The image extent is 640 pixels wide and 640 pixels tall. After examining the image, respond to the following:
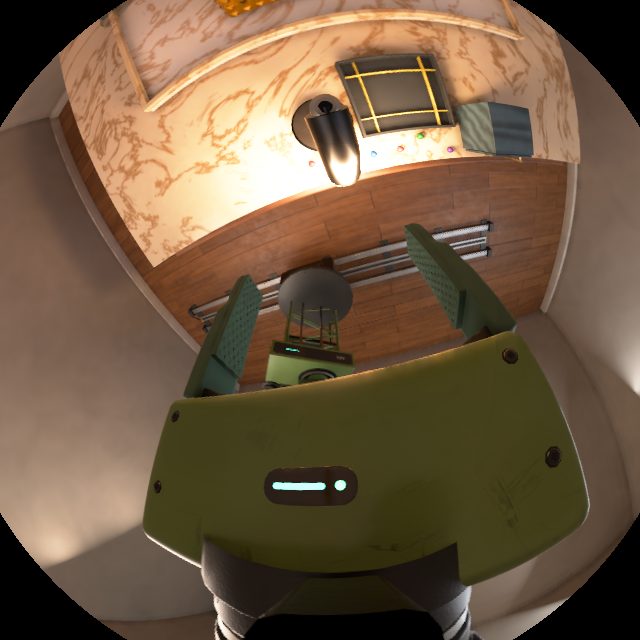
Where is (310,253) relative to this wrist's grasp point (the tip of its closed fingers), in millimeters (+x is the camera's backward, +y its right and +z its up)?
(-1357, -70, 419)

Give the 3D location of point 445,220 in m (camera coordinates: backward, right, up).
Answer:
(-1.291, 0.872, 0.691)

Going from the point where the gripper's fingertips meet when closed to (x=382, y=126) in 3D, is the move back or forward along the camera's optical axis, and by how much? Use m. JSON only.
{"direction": "forward", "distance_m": 0.285}

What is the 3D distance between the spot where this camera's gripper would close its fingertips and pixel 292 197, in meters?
0.602

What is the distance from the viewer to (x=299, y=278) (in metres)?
1.335

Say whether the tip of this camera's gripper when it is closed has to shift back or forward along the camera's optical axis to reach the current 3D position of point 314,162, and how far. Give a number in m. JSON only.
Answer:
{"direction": "forward", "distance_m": 0.360}

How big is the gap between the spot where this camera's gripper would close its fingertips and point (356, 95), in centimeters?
59.3

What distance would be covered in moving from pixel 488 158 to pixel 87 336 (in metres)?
2.353

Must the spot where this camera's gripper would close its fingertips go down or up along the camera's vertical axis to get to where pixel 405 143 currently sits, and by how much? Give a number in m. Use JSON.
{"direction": "up", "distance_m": 0.454}

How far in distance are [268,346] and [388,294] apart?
1.224 m

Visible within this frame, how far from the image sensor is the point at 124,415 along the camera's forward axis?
1.106m

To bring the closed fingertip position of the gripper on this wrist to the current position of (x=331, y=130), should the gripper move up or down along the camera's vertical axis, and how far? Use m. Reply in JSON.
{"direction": "up", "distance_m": 0.261}

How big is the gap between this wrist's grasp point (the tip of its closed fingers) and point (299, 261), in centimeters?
145.5

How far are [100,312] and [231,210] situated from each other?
1482mm

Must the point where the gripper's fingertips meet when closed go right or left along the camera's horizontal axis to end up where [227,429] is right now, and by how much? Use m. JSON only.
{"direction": "left", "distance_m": 0.028}

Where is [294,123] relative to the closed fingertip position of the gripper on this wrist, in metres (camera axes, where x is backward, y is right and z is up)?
(-0.273, -0.069, 0.460)

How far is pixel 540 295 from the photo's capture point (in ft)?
5.542

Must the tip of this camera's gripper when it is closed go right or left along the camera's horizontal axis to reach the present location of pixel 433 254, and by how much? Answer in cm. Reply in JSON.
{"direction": "right", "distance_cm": 4.8}

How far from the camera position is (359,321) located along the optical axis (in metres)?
1.938

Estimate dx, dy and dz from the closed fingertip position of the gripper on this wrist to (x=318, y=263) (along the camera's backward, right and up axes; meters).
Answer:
(-1.287, -0.015, 0.329)
